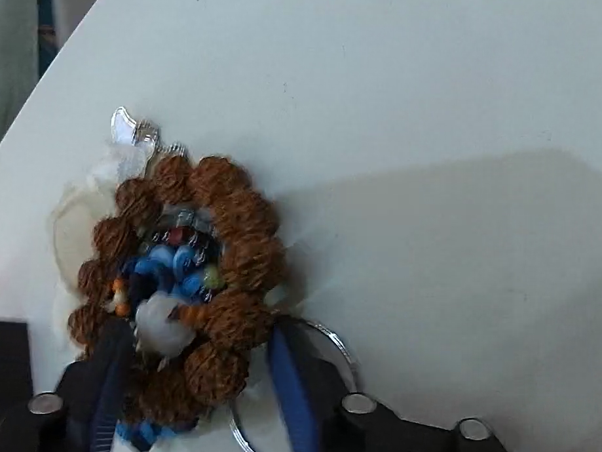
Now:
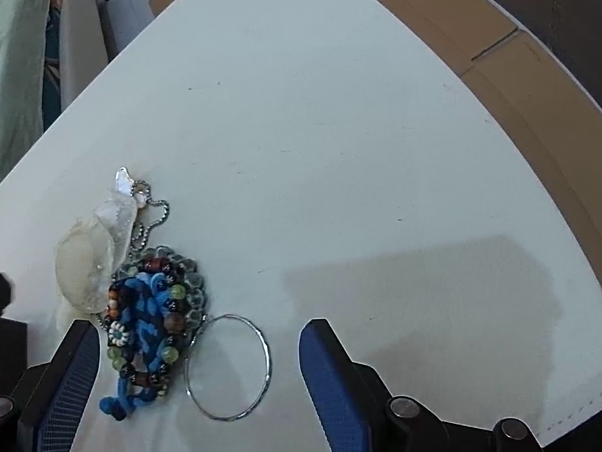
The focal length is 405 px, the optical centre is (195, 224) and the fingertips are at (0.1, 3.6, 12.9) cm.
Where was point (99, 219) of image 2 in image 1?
[96, 180]
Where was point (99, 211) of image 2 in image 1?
[94, 170]
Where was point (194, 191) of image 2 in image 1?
[215, 126]
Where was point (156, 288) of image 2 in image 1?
[182, 272]
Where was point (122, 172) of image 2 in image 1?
[119, 115]
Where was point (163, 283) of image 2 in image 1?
[191, 263]
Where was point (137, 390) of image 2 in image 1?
[164, 418]
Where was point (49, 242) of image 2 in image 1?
[43, 218]
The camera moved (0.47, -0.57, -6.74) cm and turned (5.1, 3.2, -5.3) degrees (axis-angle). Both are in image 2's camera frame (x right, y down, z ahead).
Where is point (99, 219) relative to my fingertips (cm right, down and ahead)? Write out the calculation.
In image 1: (96, 180)
Lens distortion: small
Without the rotation = (96, 180) rotated by (-5.1, -3.2, 5.3) degrees = (75, 206)
Parallax in x = 75 − 99 = -24 px
Pixels from centre = 75 − 195 = -120 px
Depth = (focal length × move right − pixels from centre × move ahead) ÷ parallax = (405 × 0.47 − (-120) × (-6.74)) ÷ (-24) = (190.35 − 808.8) ÷ (-24) = -618.45 ÷ (-24) = 25.8 cm
Right of the camera = (x − centre x) × depth ÷ focal length = (99 − 195) × 25.8 ÷ 405 = -6.1 cm
Down from the camera = (y − centre y) × depth ÷ focal length = (219 − 224) × 25.8 ÷ 405 = -0.3 cm
Offset = (right, down, depth) − fingertips = (-6.1, -0.3, 25.8) − (0.1, 3.6, 12.9) = (-6.2, -3.9, 12.9) cm
Would the fingertips close on that exact spot? no
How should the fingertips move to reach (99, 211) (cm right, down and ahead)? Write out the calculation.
In image 1: (94, 170)
Lens distortion: small
Without the rotation = (94, 170) rotated by (-5.1, -3.2, 5.3) degrees = (74, 196)
Parallax in x = 74 − 99 = -25 px
Pixels from centre = 74 − 195 = -121 px
Depth = (focal length × move right − pixels from centre × move ahead) ÷ parallax = (405 × 0.47 − (-121) × (-6.74)) ÷ (-25) = (190.35 − 815.54) ÷ (-25) = -625.19 ÷ (-25) = 25.0 cm
Right of the camera ≈ -6.1 cm
Down from the camera ≈ -0.8 cm
Offset = (right, down, depth) − fingertips = (-6.1, -0.8, 25.0) − (0.1, 3.6, 12.9) = (-6.2, -4.4, 12.1) cm
Would the fingertips close on that exact spot? no
